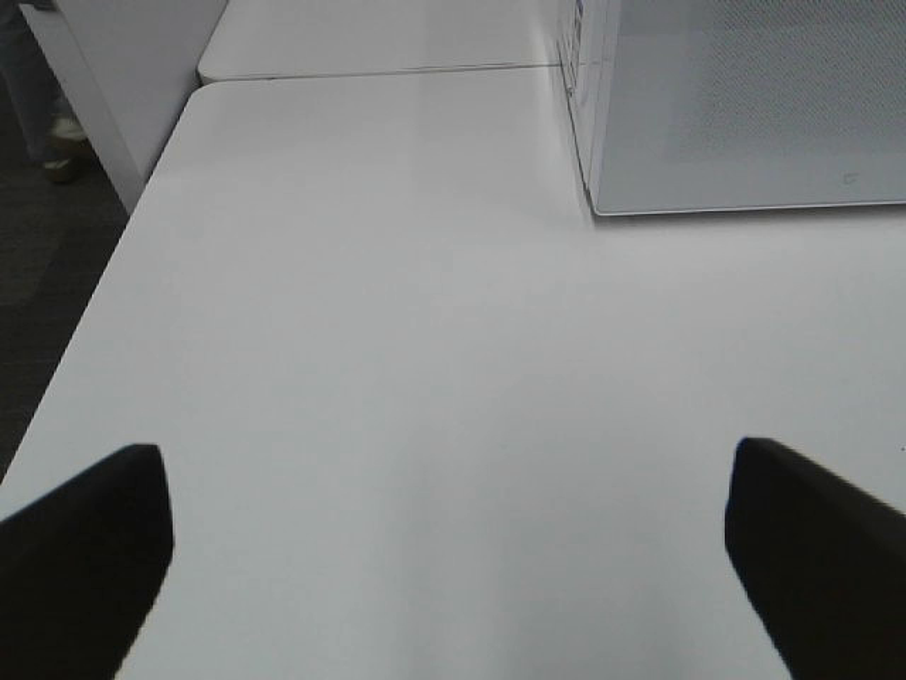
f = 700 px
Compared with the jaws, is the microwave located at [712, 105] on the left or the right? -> Going by the photo, right.
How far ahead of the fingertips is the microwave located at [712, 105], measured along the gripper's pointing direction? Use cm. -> 34.3cm forward.
